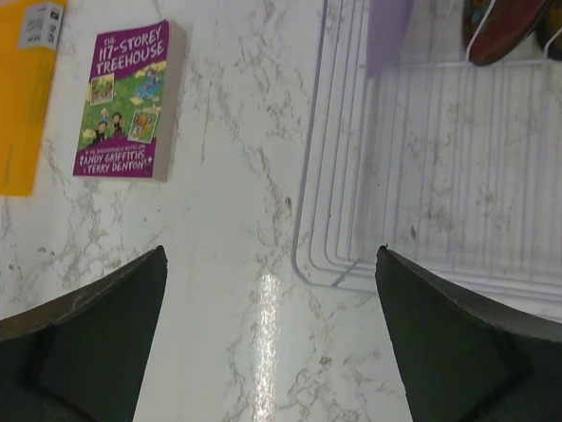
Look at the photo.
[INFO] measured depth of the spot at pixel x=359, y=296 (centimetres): 36
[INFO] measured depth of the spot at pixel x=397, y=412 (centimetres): 34
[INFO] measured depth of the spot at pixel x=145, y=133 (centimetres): 44
